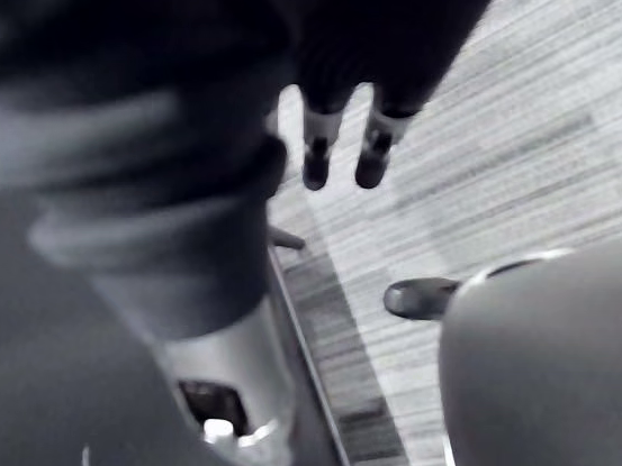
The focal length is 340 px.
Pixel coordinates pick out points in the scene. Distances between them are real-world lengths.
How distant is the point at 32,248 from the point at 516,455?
0.255 metres

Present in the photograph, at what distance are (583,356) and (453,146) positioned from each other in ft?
1.742

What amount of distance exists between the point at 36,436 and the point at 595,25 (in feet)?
2.645

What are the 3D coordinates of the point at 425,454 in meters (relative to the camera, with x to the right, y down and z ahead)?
(0.191, 0.369, 0.573)

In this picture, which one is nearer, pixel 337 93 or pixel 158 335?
pixel 158 335

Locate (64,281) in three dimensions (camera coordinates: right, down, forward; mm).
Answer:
(-144, 28, 192)

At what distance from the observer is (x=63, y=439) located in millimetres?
157

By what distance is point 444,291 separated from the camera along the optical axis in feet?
1.843

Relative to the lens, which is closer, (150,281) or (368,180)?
(150,281)

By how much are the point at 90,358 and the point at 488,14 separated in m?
0.754

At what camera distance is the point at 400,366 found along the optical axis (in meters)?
0.604

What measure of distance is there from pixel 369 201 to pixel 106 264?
0.620m

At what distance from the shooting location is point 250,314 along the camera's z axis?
7.6 cm

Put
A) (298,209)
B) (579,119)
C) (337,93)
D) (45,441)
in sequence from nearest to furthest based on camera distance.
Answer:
(337,93) → (45,441) → (579,119) → (298,209)

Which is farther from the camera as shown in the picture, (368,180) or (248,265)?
(368,180)

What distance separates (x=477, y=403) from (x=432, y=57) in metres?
0.137

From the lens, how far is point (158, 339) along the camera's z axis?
0.072 m

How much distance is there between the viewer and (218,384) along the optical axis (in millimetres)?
76

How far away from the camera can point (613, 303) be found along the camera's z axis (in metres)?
0.147

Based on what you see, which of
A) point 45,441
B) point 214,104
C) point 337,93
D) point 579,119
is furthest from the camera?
point 579,119

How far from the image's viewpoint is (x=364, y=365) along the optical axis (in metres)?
0.630

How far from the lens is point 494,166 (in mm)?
590

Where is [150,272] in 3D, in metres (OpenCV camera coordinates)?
(-0.030, 0.007, 0.062)
